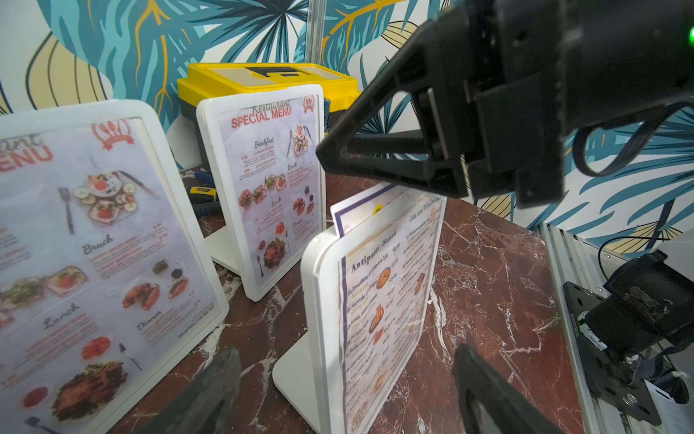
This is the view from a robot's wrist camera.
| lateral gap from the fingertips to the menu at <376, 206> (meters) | 0.016 to the right |
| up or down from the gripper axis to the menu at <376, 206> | up |
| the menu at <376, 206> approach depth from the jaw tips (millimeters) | 54 |
